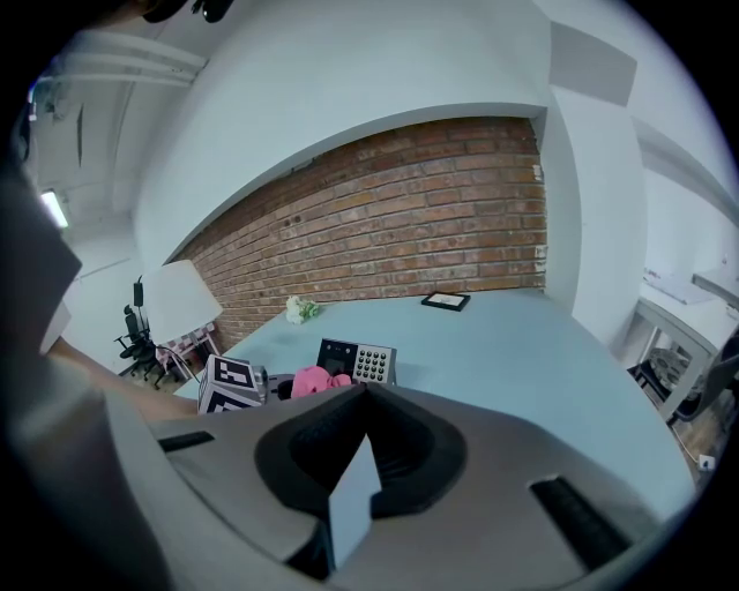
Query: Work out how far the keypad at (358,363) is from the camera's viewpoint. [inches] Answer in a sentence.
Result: In this image, the depth of the keypad at (358,363) is roughly 11.3 in.
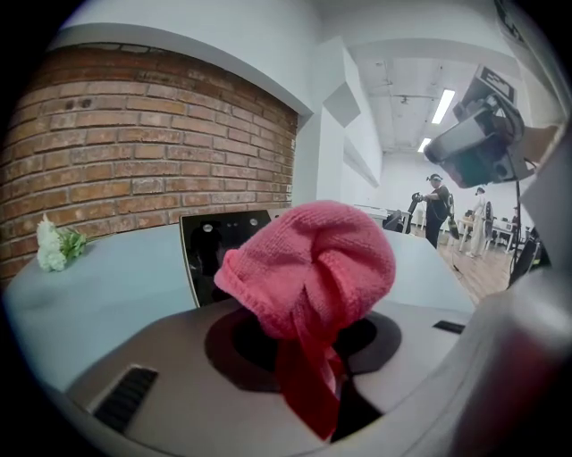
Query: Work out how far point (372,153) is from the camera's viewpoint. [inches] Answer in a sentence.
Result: In this image, the depth of point (372,153) is roughly 89.8 in.
